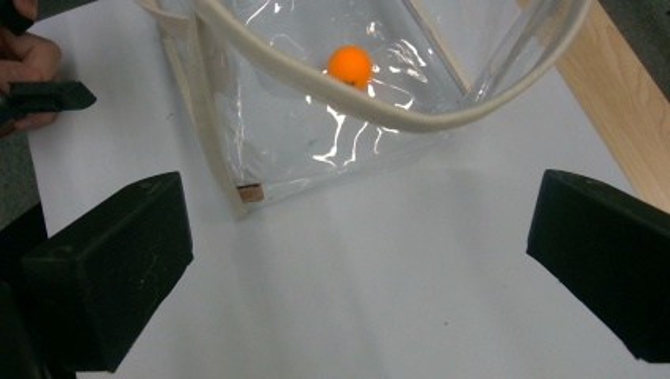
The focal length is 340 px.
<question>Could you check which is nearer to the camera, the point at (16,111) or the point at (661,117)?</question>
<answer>point at (16,111)</answer>
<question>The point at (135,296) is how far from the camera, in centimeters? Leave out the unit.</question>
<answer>7</answer>
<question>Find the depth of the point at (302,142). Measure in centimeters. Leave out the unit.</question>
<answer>32</answer>
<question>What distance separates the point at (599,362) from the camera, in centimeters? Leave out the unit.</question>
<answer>27</answer>
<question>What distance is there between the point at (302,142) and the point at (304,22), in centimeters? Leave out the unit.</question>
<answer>13</answer>
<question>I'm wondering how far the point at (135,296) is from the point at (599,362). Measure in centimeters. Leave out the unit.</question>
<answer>35</answer>
